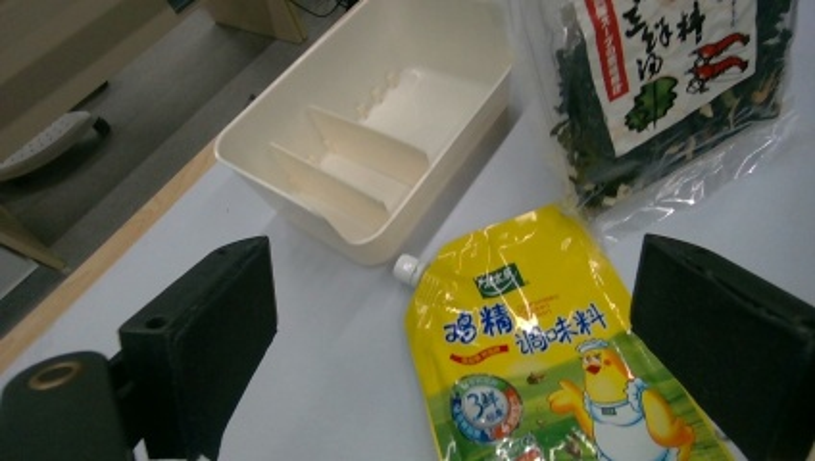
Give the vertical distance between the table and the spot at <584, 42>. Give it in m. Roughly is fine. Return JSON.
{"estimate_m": 0.13}

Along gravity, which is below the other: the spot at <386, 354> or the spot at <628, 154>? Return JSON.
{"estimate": "spot at <386, 354>"}

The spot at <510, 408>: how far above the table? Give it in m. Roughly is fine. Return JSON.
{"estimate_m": 0.02}

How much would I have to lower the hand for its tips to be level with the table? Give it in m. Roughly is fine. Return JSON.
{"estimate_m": 0.18}

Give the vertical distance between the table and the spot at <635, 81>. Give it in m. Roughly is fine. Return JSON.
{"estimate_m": 0.10}

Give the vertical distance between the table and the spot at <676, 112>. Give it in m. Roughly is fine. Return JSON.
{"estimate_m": 0.07}

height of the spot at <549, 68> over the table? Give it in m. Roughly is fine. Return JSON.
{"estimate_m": 0.12}

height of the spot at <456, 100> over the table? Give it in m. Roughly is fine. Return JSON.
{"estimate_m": 0.00}

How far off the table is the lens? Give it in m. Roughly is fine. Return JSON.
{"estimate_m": 0.28}

